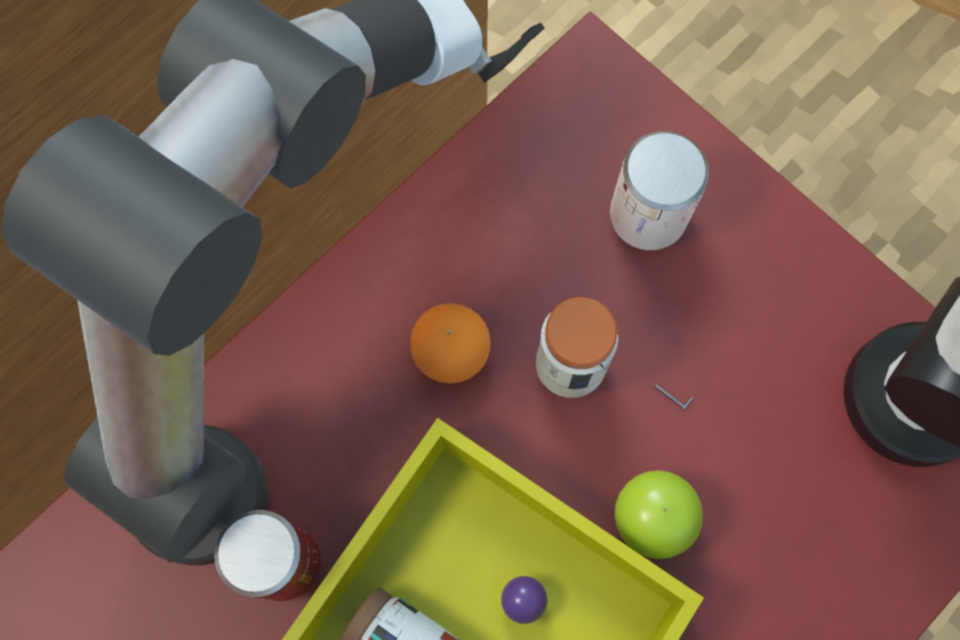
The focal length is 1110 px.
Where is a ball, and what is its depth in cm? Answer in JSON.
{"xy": [524, 599], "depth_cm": 92.0}
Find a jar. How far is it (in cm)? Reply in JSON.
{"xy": [576, 347], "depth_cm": 89.8}
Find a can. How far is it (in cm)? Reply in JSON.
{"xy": [267, 557], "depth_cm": 85.2}
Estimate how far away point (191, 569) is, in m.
0.969
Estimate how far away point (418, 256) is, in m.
1.047
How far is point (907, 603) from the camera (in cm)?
95.9
